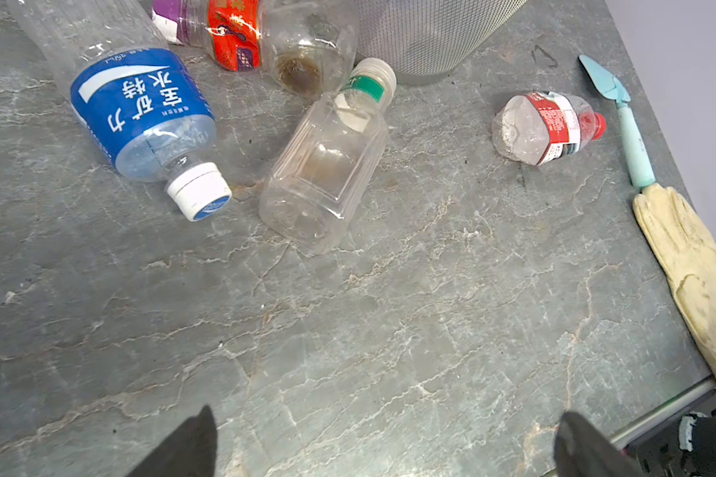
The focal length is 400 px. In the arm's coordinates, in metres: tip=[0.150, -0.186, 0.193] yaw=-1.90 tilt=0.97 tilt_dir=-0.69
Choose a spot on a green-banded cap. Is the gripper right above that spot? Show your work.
Green-banded cap: pixel (372, 80)
Going straight down, the gripper lands at: (229, 417)
Offset right in the image ~ 0.072 m
Offset up in the image ~ 0.234 m
Image right, in the arm's axes = (cos(yaw), sin(yaw)) = (cos(-1.90), sin(-1.90)) = (-0.323, -0.946)
Image up, in the arm's axes = (-sin(yaw), cos(yaw)) = (0.946, -0.323)
Move = offset right * image right + offset up * image up = 0.072 * (-0.323, -0.946) + 0.234 * (0.946, -0.323) = (0.198, -0.144) m
Goal = tip + move = (0.150, -0.186) + (0.198, -0.144) = (0.348, -0.330) m
Distance to move = sqrt(0.198**2 + (-0.144)**2) = 0.245 m
Lined up (within 0.02 m)? 0.245 >= 0.02, so no
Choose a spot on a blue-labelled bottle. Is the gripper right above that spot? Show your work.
Blue-labelled bottle: pixel (130, 99)
Going straight down, the gripper lands at: (229, 417)
Offset right in the image ~ -0.083 m
Offset up in the image ~ 0.151 m
Image right, in the arm's axes = (cos(yaw), sin(yaw)) = (cos(-1.90), sin(-1.90)) = (-0.323, -0.946)
Image up, in the arm's axes = (-sin(yaw), cos(yaw)) = (0.946, -0.323)
Move = offset right * image right + offset up * image up = -0.083 * (-0.323, -0.946) + 0.151 * (0.946, -0.323) = (0.170, 0.030) m
Goal = tip + move = (0.150, -0.186) + (0.170, 0.030) = (0.320, -0.156) m
Distance to move = sqrt(0.170**2 + 0.030**2) = 0.173 m
Lined up (within 0.02 m)? 0.173 >= 0.02, so no
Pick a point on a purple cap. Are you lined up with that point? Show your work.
Purple cap: pixel (168, 16)
Going straight down, the gripper lands at: (229, 417)
Offset right in the image ~ -0.080 m
Offset up in the image ~ 0.239 m
Image right, in the arm's axes = (cos(yaw), sin(yaw)) = (cos(-1.90), sin(-1.90)) = (-0.323, -0.946)
Image up, in the arm's axes = (-sin(yaw), cos(yaw)) = (0.946, -0.323)
Move = offset right * image right + offset up * image up = -0.080 * (-0.323, -0.946) + 0.239 * (0.946, -0.323) = (0.252, -0.002) m
Goal = tip + move = (0.150, -0.186) + (0.252, -0.002) = (0.402, -0.188) m
Distance to move = sqrt(0.252**2 + (-0.002)**2) = 0.252 m
Lined up (within 0.02 m)? 0.252 >= 0.02, so no
